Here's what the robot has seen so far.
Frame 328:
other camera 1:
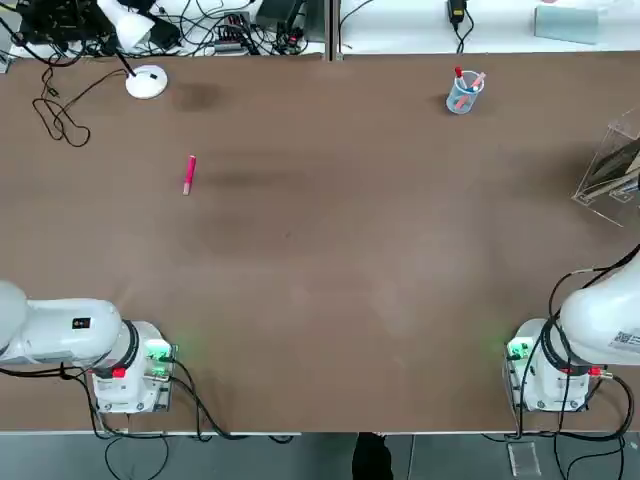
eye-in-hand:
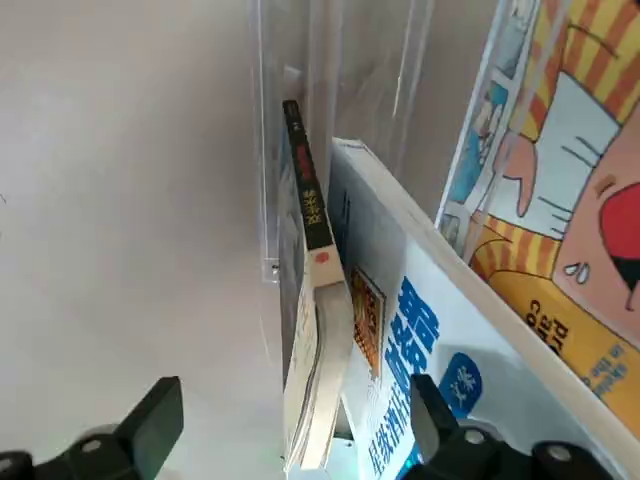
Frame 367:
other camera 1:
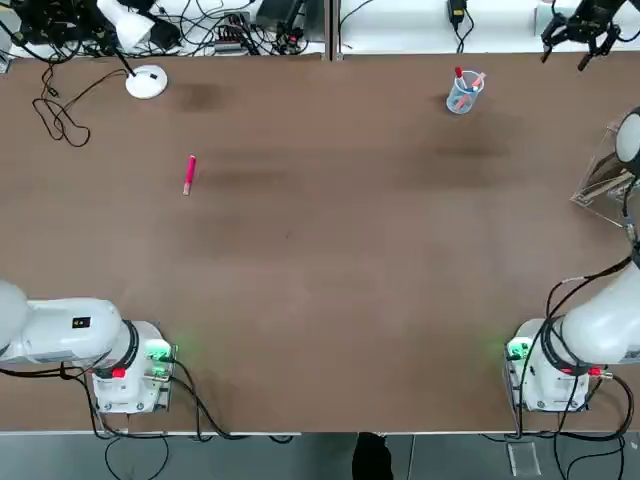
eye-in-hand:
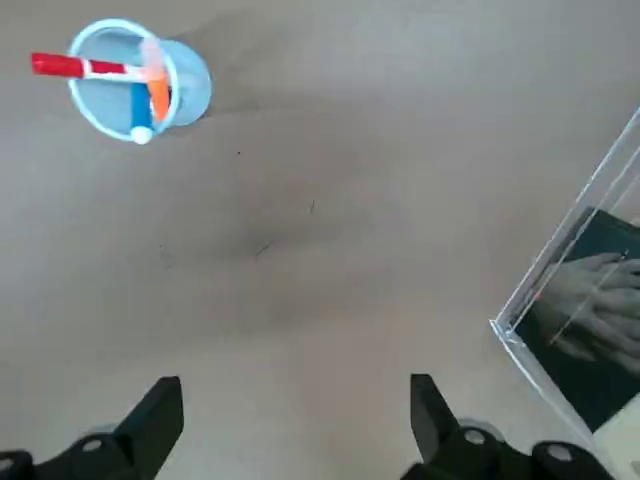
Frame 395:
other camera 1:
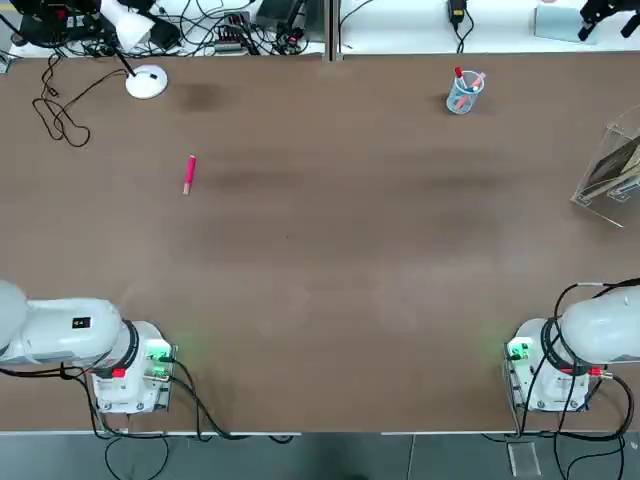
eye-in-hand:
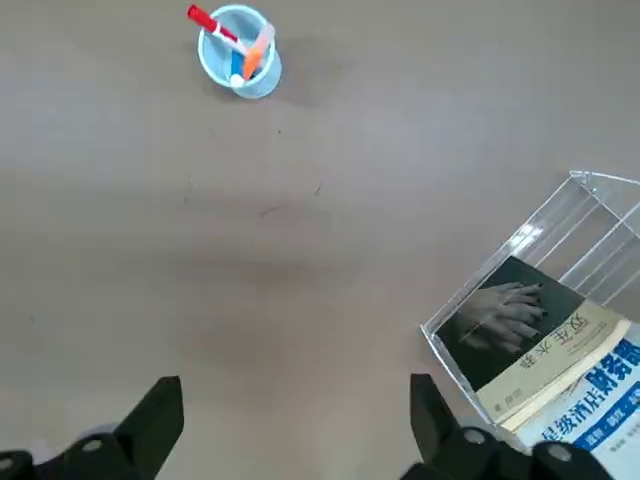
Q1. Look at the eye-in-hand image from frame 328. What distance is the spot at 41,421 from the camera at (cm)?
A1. approximately 65.3 centimetres

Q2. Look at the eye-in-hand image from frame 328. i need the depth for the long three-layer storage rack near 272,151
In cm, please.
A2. approximately 33.5 centimetres

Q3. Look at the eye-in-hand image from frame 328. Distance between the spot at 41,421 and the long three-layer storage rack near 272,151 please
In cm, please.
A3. approximately 66.1 centimetres

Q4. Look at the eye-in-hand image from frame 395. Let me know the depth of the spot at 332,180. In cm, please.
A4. approximately 56.3 centimetres

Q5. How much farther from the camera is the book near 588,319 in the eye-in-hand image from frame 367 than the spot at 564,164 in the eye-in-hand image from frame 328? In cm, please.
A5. 26.2 centimetres

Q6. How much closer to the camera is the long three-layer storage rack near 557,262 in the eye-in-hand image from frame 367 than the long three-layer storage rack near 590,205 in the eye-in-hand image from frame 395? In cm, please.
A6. 11.8 centimetres

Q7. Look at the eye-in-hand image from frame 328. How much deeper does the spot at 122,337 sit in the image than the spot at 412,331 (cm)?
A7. approximately 34.3 centimetres

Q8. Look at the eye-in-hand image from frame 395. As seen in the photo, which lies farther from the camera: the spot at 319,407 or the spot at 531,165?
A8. the spot at 319,407

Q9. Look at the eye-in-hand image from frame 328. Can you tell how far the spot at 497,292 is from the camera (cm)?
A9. approximately 13.9 centimetres

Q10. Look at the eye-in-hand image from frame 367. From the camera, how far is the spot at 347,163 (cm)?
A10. approximately 41.5 centimetres

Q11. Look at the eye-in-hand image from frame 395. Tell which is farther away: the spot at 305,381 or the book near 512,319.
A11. the spot at 305,381

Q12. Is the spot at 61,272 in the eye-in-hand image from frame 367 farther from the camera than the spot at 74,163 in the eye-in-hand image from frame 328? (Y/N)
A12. Y

